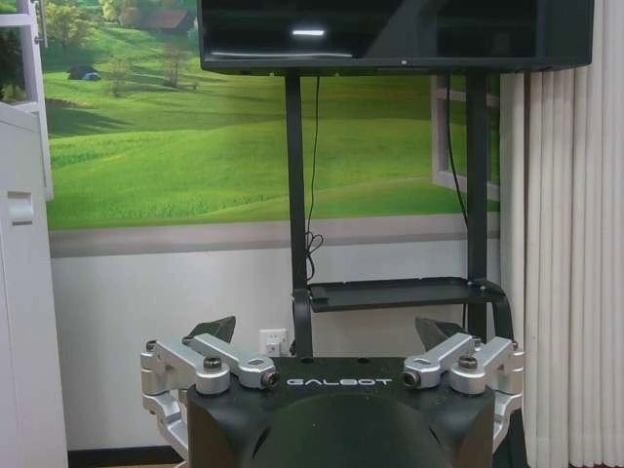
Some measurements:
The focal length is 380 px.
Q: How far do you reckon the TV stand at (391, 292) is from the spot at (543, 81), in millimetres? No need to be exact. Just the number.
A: 719
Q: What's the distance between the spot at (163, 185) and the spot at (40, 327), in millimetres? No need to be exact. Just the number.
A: 495
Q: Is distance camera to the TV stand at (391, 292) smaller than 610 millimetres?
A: No
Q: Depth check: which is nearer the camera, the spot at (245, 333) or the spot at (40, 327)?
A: spot at (40, 327)
